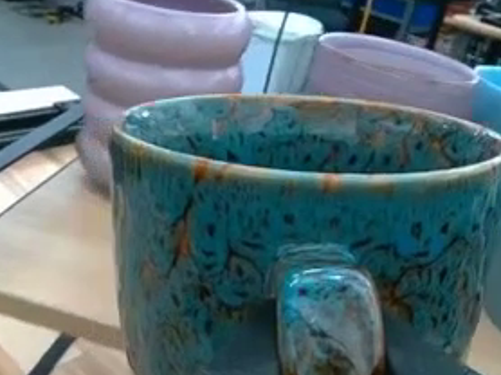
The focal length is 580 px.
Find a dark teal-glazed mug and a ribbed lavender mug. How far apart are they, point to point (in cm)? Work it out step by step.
Dark teal-glazed mug: pixel (303, 202), depth ~ 10.0 cm
Ribbed lavender mug: pixel (368, 67), depth ~ 28.8 cm
Offset across the image ~ 8.4 cm
Depth offset = 28.8 - 10.0 = 18.8 cm
Distance = sqrt(offset across the image**2 + depth offset**2) = sqrt(8.4**2 + 18.8**2) = 20.6 cm
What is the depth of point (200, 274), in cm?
11.0
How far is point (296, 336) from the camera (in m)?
0.080
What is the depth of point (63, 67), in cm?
360.2
